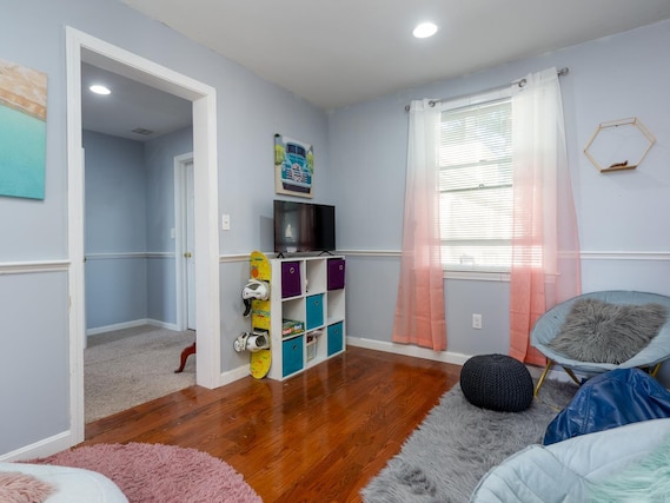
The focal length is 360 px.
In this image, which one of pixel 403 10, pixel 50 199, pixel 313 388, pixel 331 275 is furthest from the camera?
pixel 331 275

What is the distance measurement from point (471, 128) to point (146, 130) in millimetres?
3510

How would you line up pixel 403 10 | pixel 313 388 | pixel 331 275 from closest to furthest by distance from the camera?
1. pixel 403 10
2. pixel 313 388
3. pixel 331 275

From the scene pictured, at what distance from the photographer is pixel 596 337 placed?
2137 millimetres

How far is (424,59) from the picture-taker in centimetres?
277

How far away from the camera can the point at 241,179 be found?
2.79 m

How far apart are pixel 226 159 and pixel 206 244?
66cm

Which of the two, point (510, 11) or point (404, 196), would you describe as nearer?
point (510, 11)

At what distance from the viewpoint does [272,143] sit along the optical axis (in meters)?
3.09

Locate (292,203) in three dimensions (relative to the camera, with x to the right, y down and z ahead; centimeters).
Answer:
(-36, -41, 301)

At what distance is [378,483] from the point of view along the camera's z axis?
151cm

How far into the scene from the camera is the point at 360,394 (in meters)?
2.49

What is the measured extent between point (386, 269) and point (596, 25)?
2.29m

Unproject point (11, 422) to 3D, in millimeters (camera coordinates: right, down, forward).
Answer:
(-1496, 789, 1590)

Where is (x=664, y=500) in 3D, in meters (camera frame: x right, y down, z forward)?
(0.72, 0.54, 0.82)

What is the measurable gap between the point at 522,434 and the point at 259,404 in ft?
4.96

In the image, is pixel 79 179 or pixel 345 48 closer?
pixel 79 179

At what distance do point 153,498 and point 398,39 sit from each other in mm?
2913

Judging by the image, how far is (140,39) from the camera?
82.5 inches

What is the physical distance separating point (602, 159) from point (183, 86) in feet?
9.50

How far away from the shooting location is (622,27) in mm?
2434

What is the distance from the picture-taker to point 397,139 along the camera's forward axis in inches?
133

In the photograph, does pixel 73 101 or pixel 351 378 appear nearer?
pixel 73 101
